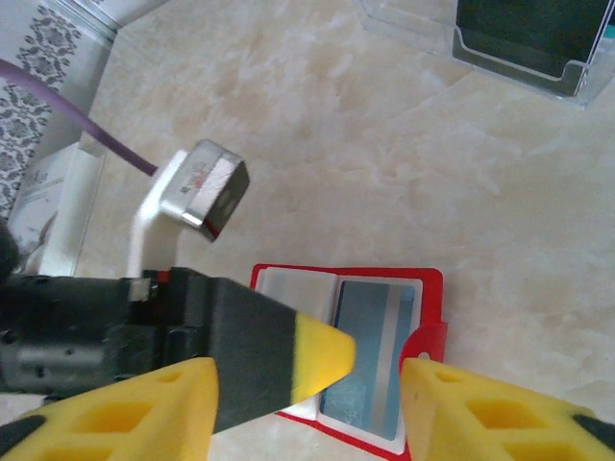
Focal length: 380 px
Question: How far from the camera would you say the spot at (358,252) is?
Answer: approx. 26.9 centimeters

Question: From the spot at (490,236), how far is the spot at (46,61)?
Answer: approx. 75.8 centimeters

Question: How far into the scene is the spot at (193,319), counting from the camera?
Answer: approx. 14.9 centimeters

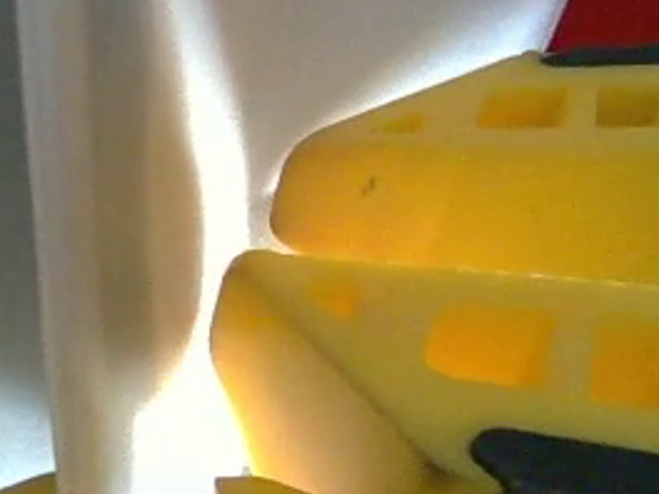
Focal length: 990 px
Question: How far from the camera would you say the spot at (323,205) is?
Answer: approx. 12.0 centimeters

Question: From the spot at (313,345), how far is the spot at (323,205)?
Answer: approx. 3.6 centimeters

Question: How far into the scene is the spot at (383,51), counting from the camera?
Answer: approx. 14.1 centimeters

